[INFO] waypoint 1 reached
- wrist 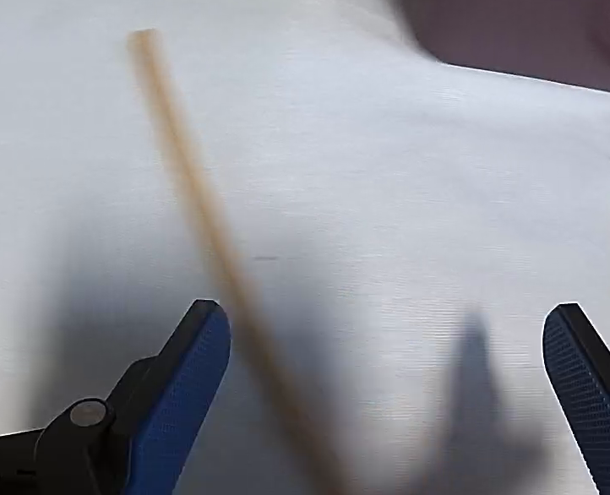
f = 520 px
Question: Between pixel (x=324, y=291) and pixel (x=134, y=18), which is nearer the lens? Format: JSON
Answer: {"value": "pixel (x=324, y=291)"}

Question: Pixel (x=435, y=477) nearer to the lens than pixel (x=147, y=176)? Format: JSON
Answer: {"value": true}

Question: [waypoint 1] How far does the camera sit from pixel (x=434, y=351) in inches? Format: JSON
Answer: {"value_in": 5.9}

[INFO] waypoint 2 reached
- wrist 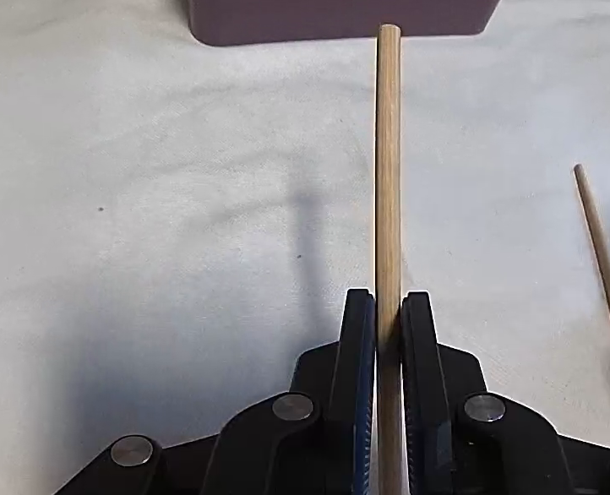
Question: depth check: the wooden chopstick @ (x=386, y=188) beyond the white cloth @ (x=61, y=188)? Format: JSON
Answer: {"value": false}

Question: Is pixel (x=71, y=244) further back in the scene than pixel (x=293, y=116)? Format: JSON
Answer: {"value": false}

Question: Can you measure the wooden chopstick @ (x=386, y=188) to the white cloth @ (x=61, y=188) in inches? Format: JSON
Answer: {"value_in": 6.0}

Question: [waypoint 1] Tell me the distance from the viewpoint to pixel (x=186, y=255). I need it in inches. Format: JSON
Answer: {"value_in": 6.1}

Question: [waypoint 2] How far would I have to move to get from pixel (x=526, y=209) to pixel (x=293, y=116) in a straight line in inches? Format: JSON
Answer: {"value_in": 4.6}

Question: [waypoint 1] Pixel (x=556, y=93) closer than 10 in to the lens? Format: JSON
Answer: {"value": true}

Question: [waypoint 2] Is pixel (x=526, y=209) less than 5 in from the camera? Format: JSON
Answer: {"value": false}

